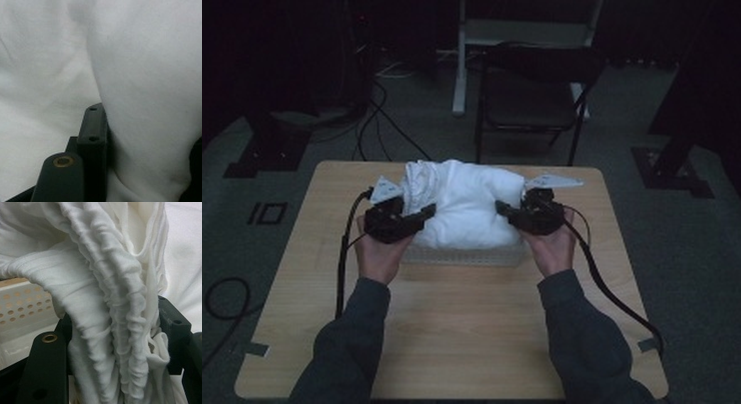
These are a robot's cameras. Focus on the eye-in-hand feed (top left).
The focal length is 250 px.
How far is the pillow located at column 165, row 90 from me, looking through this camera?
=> The camera's distance to the pillow located at column 165, row 90 comes out to 7.0 cm.
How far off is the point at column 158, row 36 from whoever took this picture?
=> The estimated depth of the point at column 158, row 36 from the camera is 7.1 cm.
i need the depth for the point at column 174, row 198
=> Relative to the camera, the point at column 174, row 198 sits at a depth of 7.7 cm.
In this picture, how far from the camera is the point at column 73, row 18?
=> The point at column 73, row 18 appears at a camera distance of 11.1 cm.
